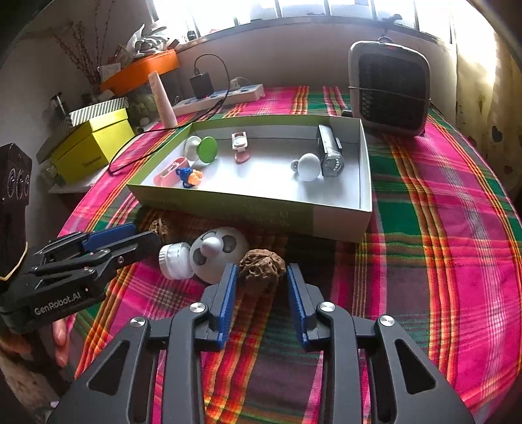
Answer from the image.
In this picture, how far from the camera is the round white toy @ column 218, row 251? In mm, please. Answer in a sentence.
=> Measured from the camera, the round white toy @ column 218, row 251 is 132 millimetres away.
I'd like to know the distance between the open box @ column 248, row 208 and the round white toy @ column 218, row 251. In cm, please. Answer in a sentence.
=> The distance separating the open box @ column 248, row 208 and the round white toy @ column 218, row 251 is roughly 4 centimetres.
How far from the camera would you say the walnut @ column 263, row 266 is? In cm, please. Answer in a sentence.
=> The walnut @ column 263, row 266 is at a depth of 11 centimetres.
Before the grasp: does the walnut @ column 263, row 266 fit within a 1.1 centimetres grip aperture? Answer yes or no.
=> No
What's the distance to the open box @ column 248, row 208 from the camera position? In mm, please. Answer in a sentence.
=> Measured from the camera, the open box @ column 248, row 208 is 147 millimetres away.
